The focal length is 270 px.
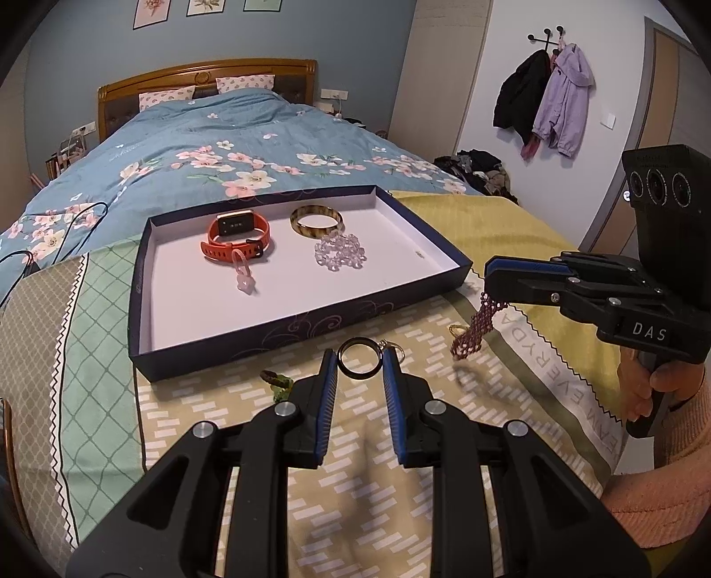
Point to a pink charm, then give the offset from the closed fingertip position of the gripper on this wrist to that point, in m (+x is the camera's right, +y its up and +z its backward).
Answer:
(243, 276), offset (-0.097, 0.043, -0.088)

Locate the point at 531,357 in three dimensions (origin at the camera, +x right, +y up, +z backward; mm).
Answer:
(162, -67, -214)

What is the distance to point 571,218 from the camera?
3.913 feet

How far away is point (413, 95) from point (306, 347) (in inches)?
101.73

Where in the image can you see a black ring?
[359,364]

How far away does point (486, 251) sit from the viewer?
0.343 m

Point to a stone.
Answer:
[383, 344]

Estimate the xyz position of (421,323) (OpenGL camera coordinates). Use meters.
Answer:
(0.053, -0.031, -0.228)

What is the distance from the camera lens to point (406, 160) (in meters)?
0.938

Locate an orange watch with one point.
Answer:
[235, 235]

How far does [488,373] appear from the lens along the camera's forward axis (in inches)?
7.75

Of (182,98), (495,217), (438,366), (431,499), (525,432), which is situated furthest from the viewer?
(182,98)

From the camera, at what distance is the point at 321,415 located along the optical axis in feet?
0.261

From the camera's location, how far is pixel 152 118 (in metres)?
1.095

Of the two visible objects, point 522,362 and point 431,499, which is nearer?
point 431,499

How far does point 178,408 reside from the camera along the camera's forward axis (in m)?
0.134

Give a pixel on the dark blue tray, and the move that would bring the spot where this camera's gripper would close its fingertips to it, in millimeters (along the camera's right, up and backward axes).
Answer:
(284, 331), offset (-49, 5, -45)

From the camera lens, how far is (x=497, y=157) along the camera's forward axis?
154.8 cm

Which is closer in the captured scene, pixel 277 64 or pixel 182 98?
pixel 182 98

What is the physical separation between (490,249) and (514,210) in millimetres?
244

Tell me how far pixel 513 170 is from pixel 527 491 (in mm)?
1906

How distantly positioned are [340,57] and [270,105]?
0.949m

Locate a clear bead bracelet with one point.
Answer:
(339,257)
